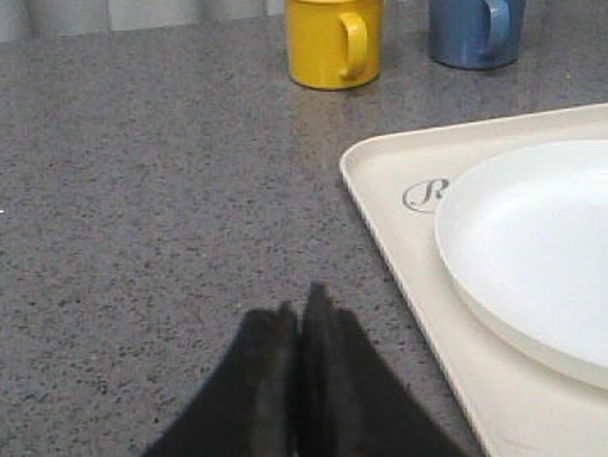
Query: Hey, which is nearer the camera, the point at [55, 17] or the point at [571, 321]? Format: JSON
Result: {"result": "point at [571, 321]"}
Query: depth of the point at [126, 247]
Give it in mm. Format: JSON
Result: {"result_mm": 426}
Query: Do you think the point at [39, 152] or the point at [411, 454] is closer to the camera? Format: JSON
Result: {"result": "point at [411, 454]"}
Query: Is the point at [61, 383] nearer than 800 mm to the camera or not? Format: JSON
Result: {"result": true}
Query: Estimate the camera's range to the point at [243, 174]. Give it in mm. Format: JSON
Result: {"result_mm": 485}
